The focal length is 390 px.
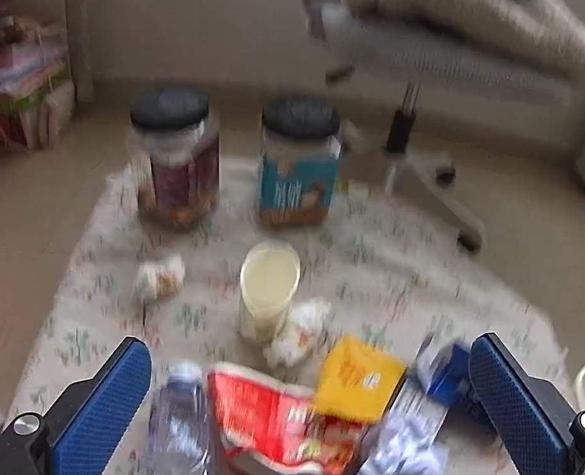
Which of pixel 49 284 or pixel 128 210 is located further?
pixel 49 284

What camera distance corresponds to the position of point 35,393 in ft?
1.007

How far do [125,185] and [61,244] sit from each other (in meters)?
0.382

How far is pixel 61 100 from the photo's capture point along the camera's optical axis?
3.376 feet

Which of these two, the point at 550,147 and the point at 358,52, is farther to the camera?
the point at 550,147

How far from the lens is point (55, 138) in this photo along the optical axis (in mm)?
1055

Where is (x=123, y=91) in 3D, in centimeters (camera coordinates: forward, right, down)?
(127.4, -62.6, -53.1)

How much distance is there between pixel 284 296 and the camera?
0.349 meters

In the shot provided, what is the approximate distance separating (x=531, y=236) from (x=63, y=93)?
152.1cm

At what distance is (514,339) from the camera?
0.426 meters

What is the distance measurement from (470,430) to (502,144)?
1.338 meters

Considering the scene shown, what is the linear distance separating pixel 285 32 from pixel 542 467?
130.7cm

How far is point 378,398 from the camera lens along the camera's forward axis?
316 mm

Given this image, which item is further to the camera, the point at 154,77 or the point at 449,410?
the point at 154,77

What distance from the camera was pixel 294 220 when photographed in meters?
0.504

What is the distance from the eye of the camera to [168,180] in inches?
17.02

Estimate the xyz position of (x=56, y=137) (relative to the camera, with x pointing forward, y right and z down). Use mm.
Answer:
(1055, -754, -314)
